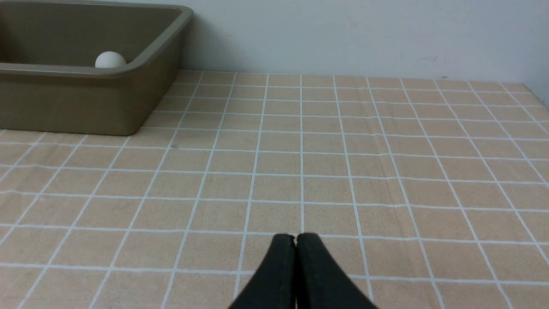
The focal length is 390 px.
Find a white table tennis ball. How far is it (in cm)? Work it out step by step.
Pixel: (109, 56)
Edge pixels: (96, 59), (124, 59)
Size in the image = 124 − 96 = 28 px
True size ≈ 3.6 cm
Distance from the camera = focal length × true size / size in the image = 390 × 3.6 / 28 = 50.1 cm
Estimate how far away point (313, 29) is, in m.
0.546
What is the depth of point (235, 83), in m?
0.560
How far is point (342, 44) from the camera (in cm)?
55.7
